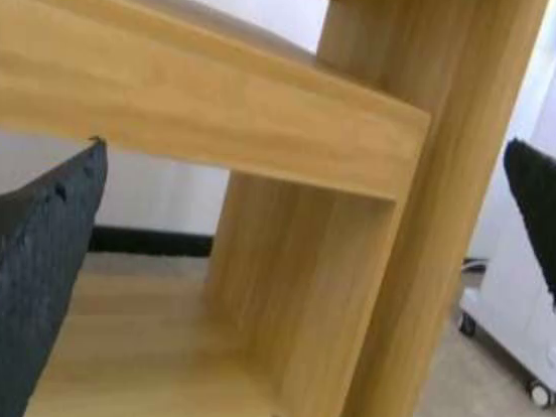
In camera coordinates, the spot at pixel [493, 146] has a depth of 20.8 inches.
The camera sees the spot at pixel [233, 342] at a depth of 28.7 inches.
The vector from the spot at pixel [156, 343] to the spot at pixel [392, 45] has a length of 16.8 inches.
